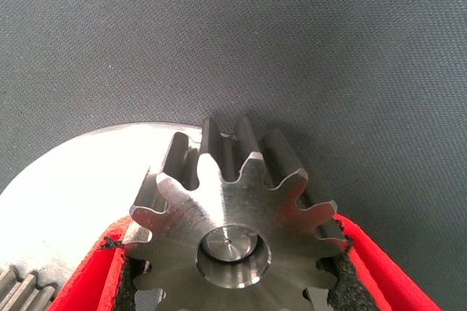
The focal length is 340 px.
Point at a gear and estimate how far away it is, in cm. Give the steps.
Pixel: (235, 248)
Endpoints: (166, 155), (284, 308)
Span in pixels = sqrt((284 - 166)^2 + (308 - 155)^2) = 193 px
Actual span: about 4.4 cm
Distance from the camera = focal length * actual span / span in pixels = 340 * 4.4 / 193 = 7.8 cm
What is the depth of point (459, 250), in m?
0.120
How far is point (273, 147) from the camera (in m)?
0.086
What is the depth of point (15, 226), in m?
0.116
